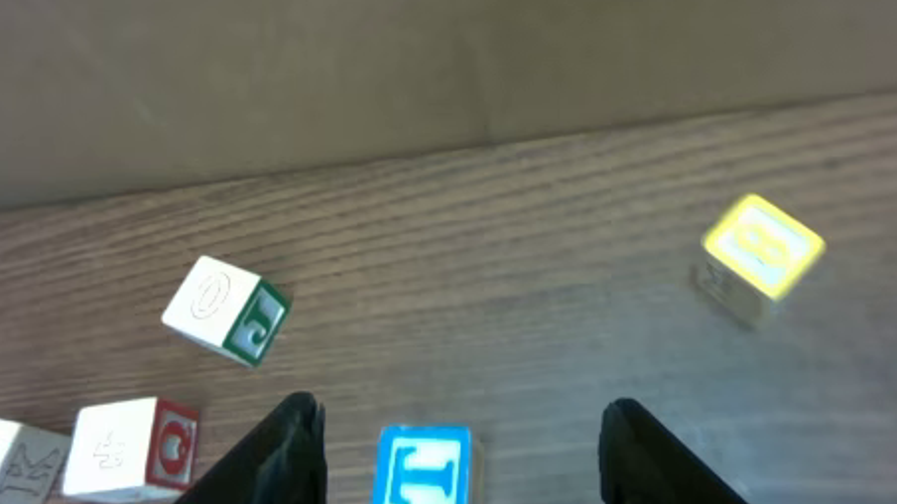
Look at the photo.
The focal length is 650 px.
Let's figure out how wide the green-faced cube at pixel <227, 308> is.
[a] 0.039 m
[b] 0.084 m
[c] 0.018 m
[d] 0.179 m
[a] 0.039 m
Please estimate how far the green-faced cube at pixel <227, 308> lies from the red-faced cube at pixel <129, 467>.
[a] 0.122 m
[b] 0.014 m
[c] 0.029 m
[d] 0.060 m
[d] 0.060 m
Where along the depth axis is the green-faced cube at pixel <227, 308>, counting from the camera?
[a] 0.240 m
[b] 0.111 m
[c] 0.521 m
[a] 0.240 m
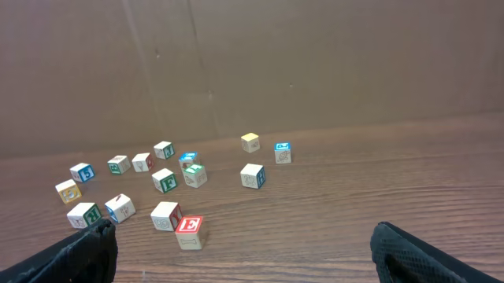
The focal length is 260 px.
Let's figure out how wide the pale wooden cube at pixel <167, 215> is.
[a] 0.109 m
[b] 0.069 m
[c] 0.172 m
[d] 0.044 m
[d] 0.044 m
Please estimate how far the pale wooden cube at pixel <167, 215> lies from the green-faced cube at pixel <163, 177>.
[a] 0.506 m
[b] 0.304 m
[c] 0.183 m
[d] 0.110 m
[d] 0.110 m
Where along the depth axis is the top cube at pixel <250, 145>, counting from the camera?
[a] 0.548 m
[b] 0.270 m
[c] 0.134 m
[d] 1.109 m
[a] 0.548 m
